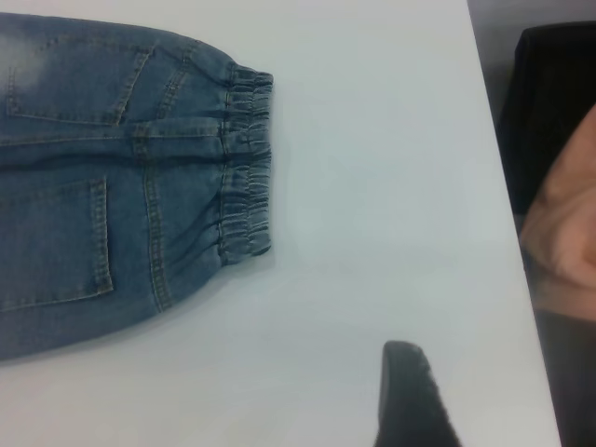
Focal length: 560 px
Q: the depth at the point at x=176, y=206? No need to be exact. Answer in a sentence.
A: Looking through the camera, the point at x=176, y=206 is about 47 cm away.
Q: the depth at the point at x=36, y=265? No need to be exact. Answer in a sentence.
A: Looking through the camera, the point at x=36, y=265 is about 44 cm away.
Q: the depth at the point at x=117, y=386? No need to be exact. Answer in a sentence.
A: Looking through the camera, the point at x=117, y=386 is about 40 cm away.
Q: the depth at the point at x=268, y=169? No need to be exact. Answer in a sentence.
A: Looking through the camera, the point at x=268, y=169 is about 49 cm away.
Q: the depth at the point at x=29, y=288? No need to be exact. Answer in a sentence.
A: Looking through the camera, the point at x=29, y=288 is about 43 cm away.
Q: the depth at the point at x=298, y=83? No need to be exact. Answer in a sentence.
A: Looking through the camera, the point at x=298, y=83 is about 56 cm away.
